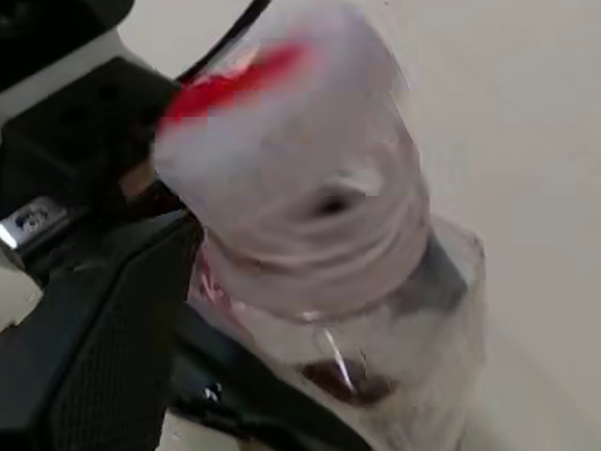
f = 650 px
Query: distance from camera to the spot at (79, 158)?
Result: 14.6 centimetres
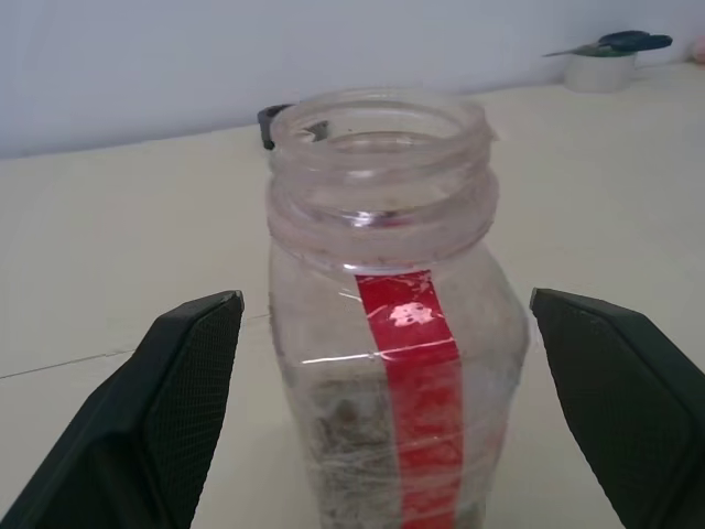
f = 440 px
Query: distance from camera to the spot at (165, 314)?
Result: 7.9 centimetres
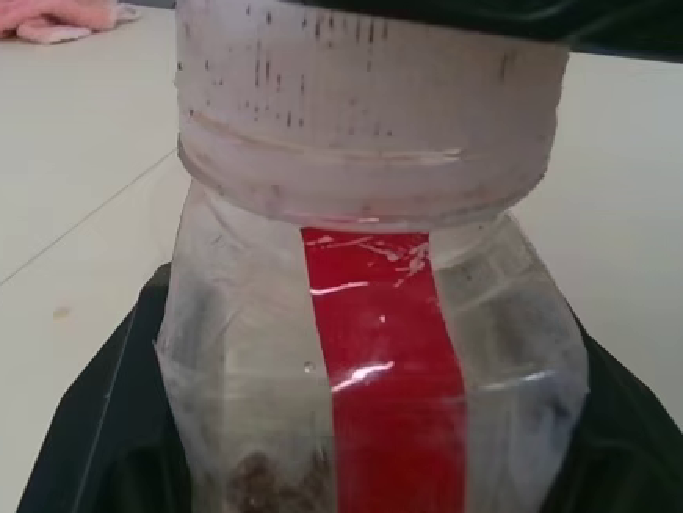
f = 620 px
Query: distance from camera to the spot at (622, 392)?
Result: 6.8 centimetres
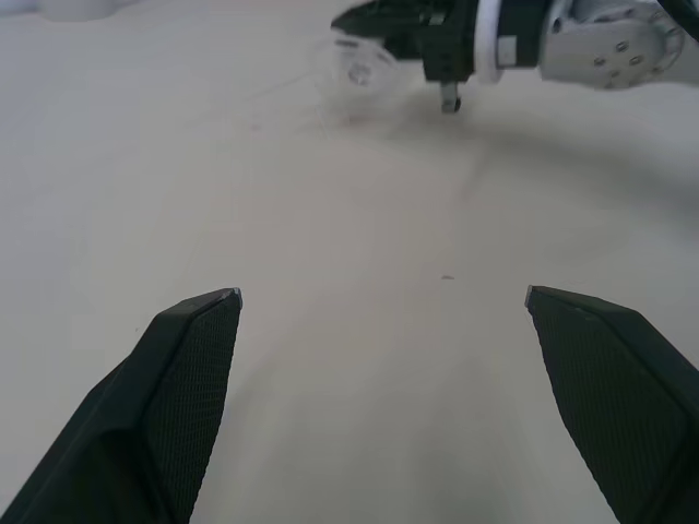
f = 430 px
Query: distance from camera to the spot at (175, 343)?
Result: 6.9 centimetres
